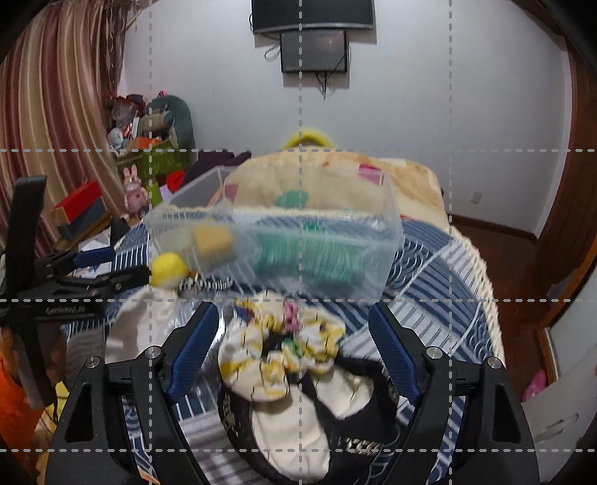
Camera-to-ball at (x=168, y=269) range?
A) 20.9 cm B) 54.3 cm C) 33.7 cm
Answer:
A)
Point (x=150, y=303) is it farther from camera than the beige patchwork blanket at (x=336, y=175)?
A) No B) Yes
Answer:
A)
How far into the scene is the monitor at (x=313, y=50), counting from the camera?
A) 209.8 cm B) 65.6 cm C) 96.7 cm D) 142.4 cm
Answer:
C)
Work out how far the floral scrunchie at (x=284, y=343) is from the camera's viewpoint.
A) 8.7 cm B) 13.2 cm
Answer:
B)
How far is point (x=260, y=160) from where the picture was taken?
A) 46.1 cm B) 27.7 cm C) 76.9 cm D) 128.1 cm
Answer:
C)
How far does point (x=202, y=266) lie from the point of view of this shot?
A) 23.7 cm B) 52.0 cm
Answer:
A)
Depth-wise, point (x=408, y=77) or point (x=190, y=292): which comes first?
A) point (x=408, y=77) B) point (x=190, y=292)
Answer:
B)
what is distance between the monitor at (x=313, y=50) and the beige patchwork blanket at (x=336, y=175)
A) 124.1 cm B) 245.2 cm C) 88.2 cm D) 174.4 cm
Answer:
A)
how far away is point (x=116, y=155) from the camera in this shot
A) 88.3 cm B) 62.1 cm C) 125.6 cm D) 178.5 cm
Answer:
C)
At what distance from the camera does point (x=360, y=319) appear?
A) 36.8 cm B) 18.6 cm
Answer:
B)
